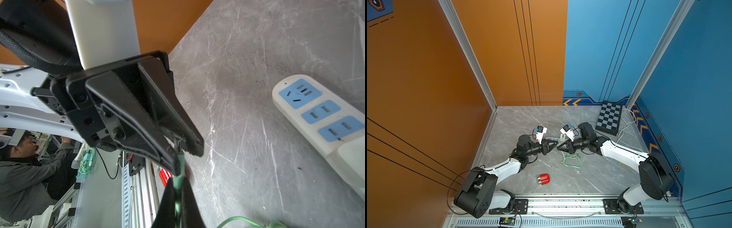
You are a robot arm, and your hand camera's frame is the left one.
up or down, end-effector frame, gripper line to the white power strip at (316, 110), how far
Up: 1.6 centimetres.
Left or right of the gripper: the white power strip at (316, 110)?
Right.
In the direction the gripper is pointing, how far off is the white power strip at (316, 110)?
8.4 centimetres.
